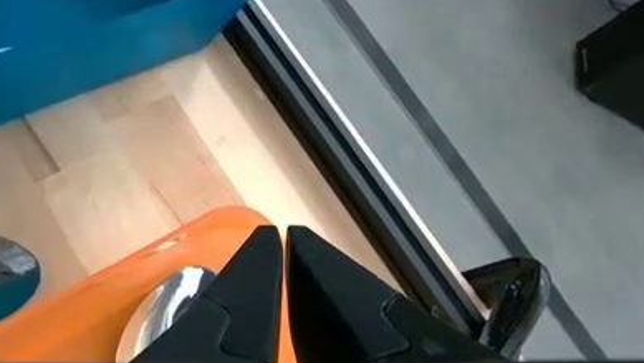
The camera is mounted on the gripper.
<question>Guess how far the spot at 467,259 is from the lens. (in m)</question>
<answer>1.5 meters</answer>
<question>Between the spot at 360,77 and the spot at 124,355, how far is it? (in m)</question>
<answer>1.5 meters</answer>
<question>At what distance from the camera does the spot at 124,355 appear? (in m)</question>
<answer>0.2 meters</answer>
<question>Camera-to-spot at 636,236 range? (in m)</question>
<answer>1.9 meters</answer>
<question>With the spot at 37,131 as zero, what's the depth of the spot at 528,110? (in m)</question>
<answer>1.7 meters</answer>
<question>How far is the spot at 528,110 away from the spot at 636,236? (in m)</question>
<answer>0.5 meters</answer>
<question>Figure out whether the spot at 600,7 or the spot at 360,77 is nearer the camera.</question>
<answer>The spot at 360,77</answer>
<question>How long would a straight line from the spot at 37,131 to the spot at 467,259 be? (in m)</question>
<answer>1.4 meters</answer>
